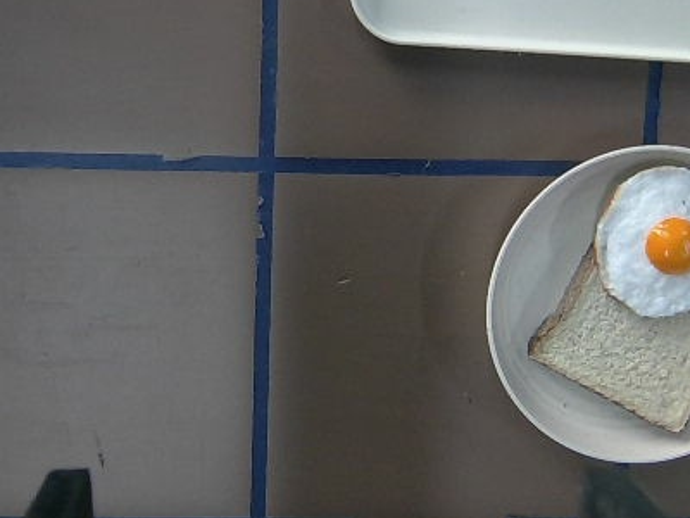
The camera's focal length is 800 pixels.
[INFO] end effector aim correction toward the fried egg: Right by 8.8 inches / up by 0.1 inches
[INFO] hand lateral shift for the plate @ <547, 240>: Right by 6.3 inches
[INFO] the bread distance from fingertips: 16.1 inches
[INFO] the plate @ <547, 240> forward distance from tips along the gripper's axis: 13.5 inches
